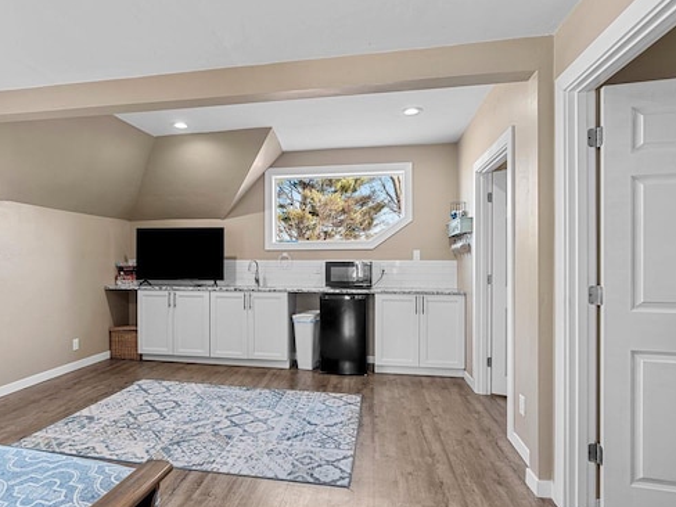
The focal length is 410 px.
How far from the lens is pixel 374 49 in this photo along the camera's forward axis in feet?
7.88

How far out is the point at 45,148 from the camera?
3.46 m

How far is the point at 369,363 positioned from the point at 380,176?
2.19 m

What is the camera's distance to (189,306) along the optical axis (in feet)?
15.4

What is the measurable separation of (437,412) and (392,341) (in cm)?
110

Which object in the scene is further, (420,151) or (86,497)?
(420,151)

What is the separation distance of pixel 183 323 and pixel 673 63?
4554 mm

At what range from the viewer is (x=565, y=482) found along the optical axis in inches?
82.8

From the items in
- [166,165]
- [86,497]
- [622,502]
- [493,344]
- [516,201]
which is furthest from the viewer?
[166,165]

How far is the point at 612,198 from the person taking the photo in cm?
205

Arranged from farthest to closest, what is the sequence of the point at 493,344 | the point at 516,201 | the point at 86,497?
1. the point at 493,344
2. the point at 516,201
3. the point at 86,497

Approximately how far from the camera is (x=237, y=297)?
15.1 feet

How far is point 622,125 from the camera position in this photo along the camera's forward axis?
2053 millimetres

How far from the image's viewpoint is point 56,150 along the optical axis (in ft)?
11.7

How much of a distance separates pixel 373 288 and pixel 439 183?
4.63ft

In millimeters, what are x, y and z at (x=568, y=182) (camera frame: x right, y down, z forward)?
(1097, -340, 2128)

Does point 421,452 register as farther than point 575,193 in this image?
Yes

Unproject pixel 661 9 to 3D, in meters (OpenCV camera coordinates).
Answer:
(1.06, -0.80, 1.51)

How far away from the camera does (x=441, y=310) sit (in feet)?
14.3

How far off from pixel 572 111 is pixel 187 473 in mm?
2776

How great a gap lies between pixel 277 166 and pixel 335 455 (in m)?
3.50

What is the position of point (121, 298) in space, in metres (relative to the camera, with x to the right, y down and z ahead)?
(-2.86, 0.59, 5.20)

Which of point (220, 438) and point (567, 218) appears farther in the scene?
point (220, 438)
